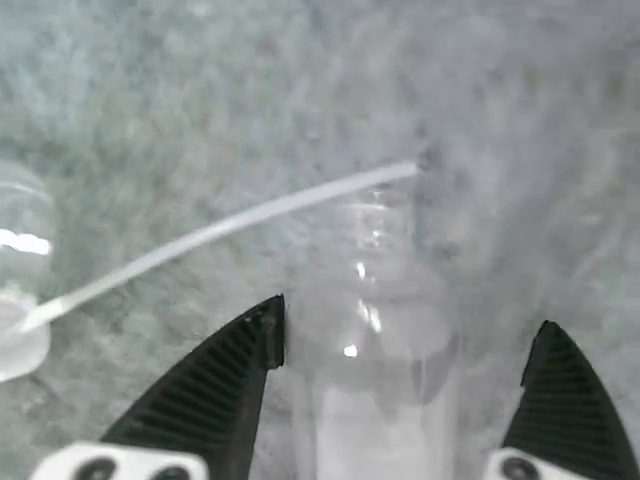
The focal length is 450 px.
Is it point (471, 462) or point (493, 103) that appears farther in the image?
point (471, 462)

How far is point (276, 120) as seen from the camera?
10.7 centimetres

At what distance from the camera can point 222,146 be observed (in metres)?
0.11

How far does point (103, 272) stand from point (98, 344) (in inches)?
0.93

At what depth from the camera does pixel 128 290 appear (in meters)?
0.12

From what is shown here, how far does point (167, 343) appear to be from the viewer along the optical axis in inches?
5.14

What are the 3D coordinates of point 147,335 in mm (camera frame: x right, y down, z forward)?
(-48, 28, 129)

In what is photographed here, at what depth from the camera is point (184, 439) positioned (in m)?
0.09

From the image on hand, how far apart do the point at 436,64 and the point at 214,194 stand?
2.36 inches

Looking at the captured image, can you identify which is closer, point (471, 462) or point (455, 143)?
point (455, 143)

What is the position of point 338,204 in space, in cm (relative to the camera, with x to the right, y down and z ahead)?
(0.6, -0.9, 11.7)

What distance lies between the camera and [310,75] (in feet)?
0.34

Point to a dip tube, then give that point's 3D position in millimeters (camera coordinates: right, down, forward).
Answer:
(231, 228), at (-22, -2, 118)

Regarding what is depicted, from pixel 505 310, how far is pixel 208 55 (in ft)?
0.34

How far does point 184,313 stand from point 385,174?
6.7cm

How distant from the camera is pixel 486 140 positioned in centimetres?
10.9

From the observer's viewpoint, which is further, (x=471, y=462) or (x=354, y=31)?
(x=471, y=462)

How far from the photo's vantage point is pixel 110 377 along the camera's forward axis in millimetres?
134
